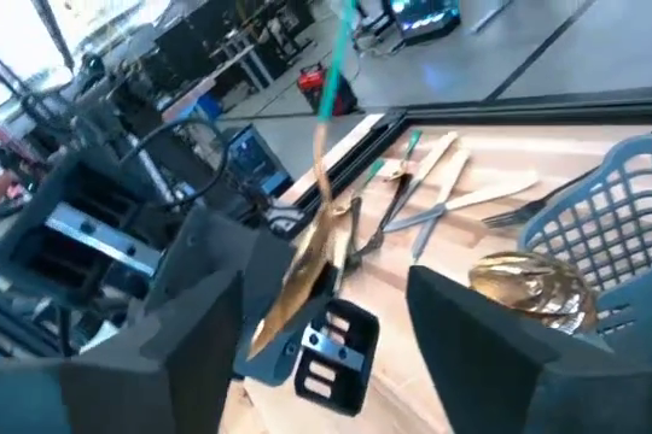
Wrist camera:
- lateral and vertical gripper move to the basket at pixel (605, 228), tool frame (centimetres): right by 19.6; down by 4.4
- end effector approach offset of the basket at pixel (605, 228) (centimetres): 14.1
